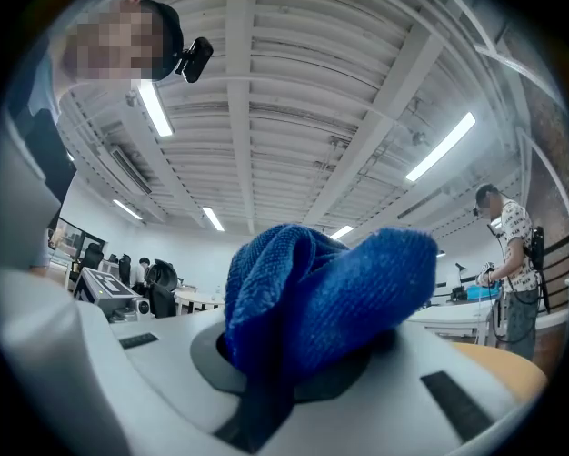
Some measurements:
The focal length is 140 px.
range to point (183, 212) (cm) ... 370.1
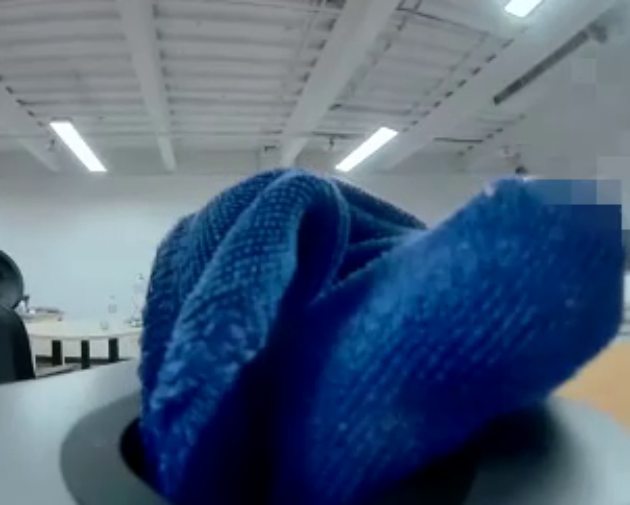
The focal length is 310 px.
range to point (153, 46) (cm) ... 172.9
